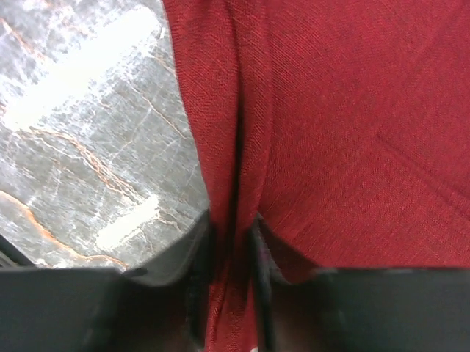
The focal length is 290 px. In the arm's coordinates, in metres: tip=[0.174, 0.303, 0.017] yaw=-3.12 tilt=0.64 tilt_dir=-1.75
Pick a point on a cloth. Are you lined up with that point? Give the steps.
Cloth: at (327, 106)
Going straight down, the gripper lands at: (229, 216)
Error right in the image ≈ 0.049 m
Error up in the image ≈ 0.055 m
Image right, in the arm's axes = (cos(yaw), sin(yaw)) = (cos(-3.12), sin(-3.12)) = (-1.000, -0.022)
Image up, in the arm's axes = (-sin(yaw), cos(yaw)) = (0.022, -1.000)
Move = error right × image right + error up × image up = 0.049 × (-1.000, -0.022) + 0.055 × (0.022, -1.000) = (-0.048, -0.056) m
Target = tip + move = (0.174, 0.303) + (-0.048, -0.056) = (0.126, 0.247) m
Distance to move = √((-0.048)² + (-0.056)²) = 0.074 m
Lined up (within 0.02 m)? 0.074 ≥ 0.02, so no
